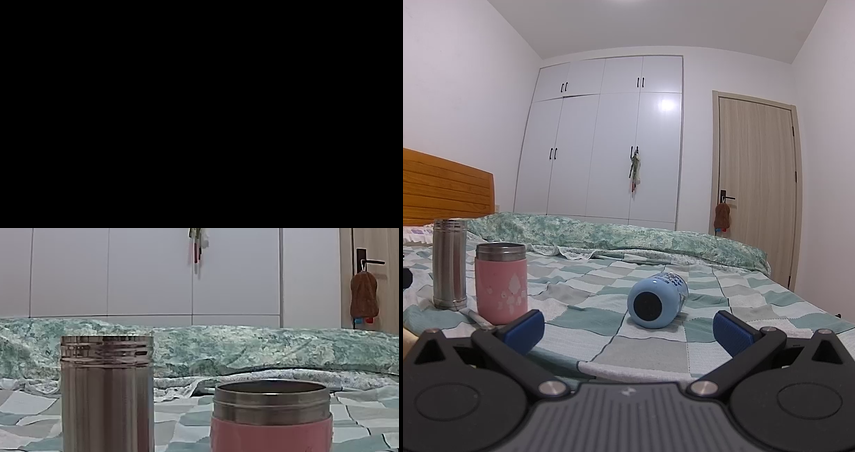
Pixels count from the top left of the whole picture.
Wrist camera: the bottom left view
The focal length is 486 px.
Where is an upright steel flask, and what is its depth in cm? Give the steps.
Position in the image: (109, 447)
Edge pixels: (63, 450), (154, 448)
Size in the image = sqrt((154 - 63)^2 + (450 - 448)^2) = 91 px
Actual size: about 5.9 cm
Depth = focal length * actual size / size in the image = 486 * 5.9 / 91 = 31.5 cm
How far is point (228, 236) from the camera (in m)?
2.349
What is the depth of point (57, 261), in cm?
236.6
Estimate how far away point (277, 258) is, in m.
2.351
